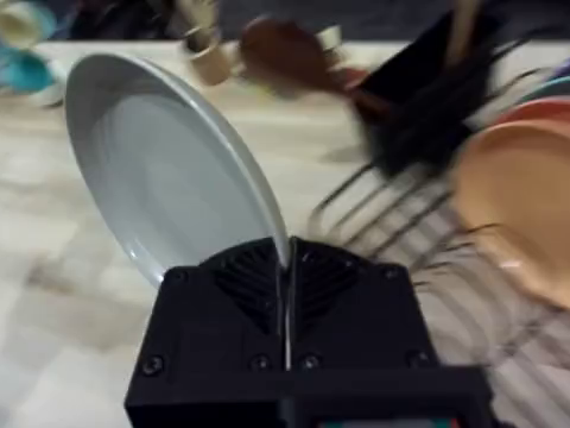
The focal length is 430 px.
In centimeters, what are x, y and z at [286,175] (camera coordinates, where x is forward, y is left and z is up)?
(53.8, -0.2, 4.8)

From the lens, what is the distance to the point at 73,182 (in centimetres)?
62.2

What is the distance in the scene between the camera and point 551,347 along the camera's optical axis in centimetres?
39.6

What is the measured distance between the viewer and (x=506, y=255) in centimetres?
41.7

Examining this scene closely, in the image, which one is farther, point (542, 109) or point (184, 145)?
point (542, 109)

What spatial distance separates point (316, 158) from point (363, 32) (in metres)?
1.262

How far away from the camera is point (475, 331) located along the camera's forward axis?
1.366 feet

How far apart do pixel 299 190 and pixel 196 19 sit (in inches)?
11.40

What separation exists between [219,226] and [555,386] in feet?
1.139

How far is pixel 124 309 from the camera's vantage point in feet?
1.698

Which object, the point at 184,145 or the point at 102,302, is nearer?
the point at 184,145

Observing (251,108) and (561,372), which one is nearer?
(561,372)

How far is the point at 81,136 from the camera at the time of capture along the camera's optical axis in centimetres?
22.2

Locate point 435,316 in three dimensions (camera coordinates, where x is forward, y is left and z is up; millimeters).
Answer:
(430, -147, -101)

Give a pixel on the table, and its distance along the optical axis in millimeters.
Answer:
[4,299], 568 millimeters

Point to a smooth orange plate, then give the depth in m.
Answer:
(567, 214), 0.357 m

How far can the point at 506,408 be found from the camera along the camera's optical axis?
0.385 metres

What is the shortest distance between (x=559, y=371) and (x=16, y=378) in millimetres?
580

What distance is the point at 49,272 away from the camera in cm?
56.8

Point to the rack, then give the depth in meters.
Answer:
[418, 108], 0.396 meters
